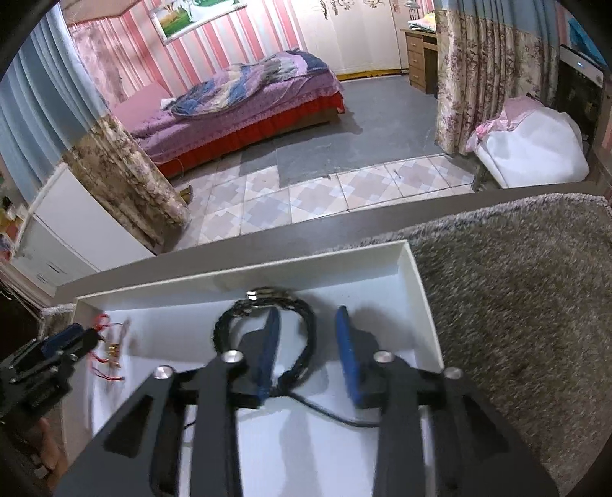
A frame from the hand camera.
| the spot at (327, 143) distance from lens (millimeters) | 1616 |
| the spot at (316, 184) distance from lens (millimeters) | 1380 |
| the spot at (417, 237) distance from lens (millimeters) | 156 |
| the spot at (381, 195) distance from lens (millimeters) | 1209 |
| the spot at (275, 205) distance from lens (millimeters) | 1362 |
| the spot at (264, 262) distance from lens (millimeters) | 179 |
